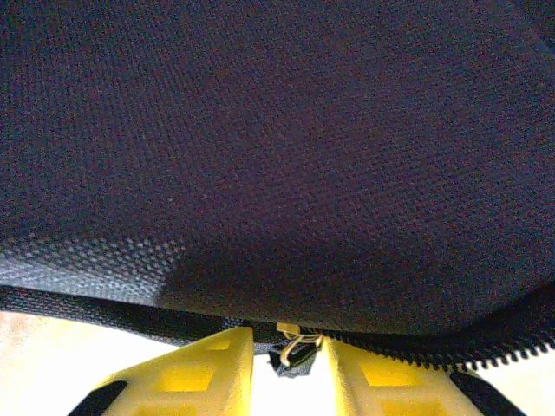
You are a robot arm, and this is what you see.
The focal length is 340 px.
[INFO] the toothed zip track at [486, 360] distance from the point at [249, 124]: 7 centimetres
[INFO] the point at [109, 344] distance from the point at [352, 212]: 17 centimetres
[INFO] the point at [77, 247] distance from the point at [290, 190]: 4 centimetres
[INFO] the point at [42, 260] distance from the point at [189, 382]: 4 centimetres
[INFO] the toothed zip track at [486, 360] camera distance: 6 centimetres
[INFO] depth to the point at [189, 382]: 7 centimetres
